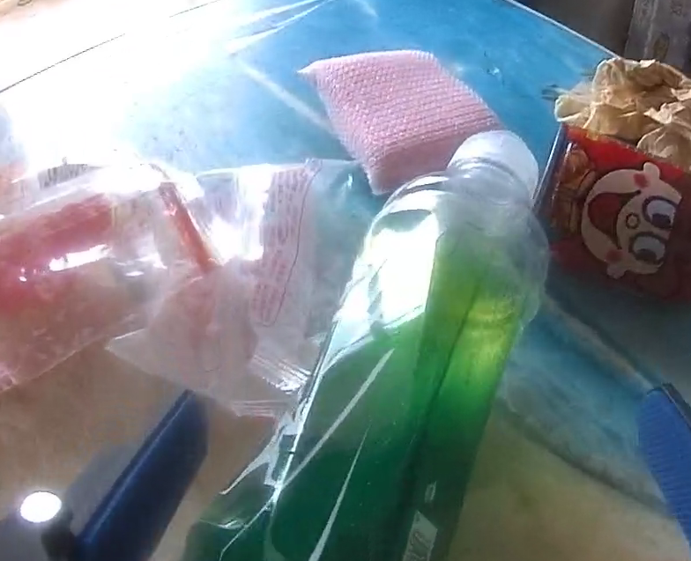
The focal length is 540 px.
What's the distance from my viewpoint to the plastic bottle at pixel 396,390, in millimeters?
About 140 mm.

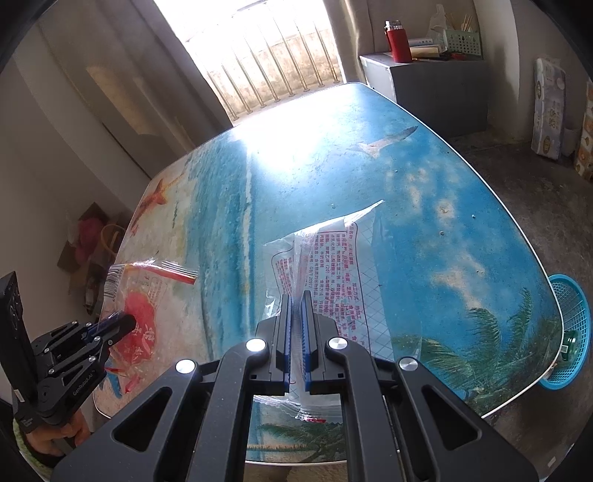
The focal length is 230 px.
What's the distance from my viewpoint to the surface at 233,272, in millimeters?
About 225 mm.

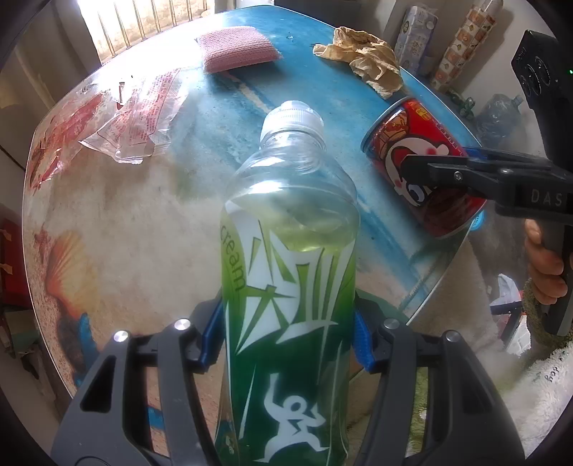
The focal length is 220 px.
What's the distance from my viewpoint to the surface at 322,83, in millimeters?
About 206 mm.

